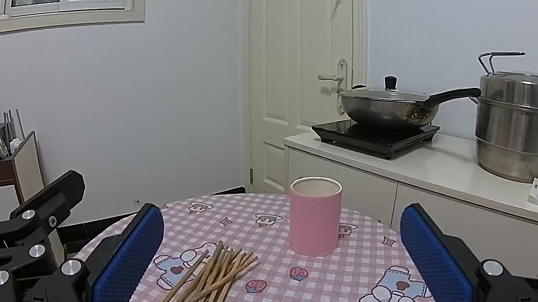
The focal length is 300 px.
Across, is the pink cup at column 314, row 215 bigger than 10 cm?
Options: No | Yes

No

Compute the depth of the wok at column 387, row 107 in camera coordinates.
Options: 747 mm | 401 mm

747 mm

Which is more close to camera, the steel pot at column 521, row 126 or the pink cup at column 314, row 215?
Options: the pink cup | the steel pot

the pink cup

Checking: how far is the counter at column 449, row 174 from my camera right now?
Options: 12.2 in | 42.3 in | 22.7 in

22.7 in

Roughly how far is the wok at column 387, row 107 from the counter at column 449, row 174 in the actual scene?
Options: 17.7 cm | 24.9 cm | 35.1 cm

24.9 cm

